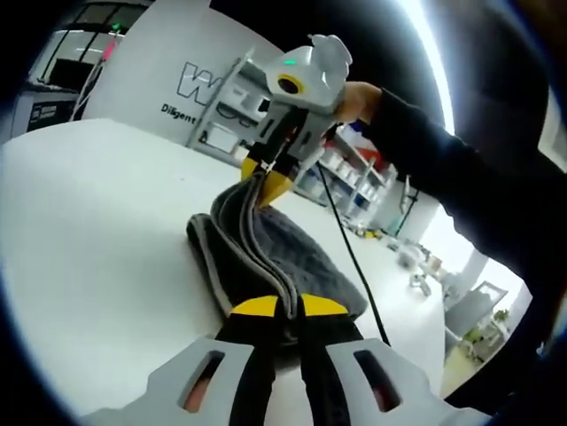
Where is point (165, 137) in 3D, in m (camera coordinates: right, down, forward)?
(-1.595, -0.995, 1.950)

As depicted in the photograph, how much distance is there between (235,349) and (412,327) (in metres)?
0.389

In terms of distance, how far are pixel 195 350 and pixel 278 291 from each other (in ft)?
0.249

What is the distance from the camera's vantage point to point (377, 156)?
457.3cm

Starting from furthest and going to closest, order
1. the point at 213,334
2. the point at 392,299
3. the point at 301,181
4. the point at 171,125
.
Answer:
the point at 301,181 > the point at 171,125 > the point at 392,299 > the point at 213,334

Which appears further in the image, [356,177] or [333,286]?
[356,177]

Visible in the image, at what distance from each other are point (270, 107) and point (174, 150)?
628 mm

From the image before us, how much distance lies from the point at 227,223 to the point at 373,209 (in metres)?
5.256

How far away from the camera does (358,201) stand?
4673mm

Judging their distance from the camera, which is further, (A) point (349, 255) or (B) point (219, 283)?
(A) point (349, 255)

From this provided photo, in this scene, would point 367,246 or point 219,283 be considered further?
point 367,246

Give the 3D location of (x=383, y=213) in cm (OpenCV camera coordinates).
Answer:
(305.2, 1.3, 540.1)

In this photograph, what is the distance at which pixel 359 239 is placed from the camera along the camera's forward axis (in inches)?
38.92

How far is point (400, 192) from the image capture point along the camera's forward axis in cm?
524.9

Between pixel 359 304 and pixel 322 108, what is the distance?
0.218 metres

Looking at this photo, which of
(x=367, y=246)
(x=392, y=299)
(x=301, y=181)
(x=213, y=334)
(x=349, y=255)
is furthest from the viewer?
(x=301, y=181)

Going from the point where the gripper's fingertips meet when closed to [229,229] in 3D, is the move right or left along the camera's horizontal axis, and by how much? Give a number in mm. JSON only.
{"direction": "left", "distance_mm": 50}

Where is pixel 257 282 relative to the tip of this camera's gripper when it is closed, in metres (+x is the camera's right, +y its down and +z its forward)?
(-0.019, 0.000, 0.006)

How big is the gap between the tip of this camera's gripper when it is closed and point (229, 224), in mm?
81

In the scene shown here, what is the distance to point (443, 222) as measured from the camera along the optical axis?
13.483ft

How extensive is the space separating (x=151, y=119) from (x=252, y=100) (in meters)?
1.333

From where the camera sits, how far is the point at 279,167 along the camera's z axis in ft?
0.648

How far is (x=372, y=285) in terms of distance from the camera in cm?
39.3

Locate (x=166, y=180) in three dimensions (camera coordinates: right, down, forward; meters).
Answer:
(-0.249, -0.067, 0.331)

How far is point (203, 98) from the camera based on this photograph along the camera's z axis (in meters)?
1.984

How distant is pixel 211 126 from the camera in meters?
1.991

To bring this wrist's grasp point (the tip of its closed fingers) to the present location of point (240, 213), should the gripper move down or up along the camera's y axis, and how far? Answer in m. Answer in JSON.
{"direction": "up", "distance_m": 0.050}
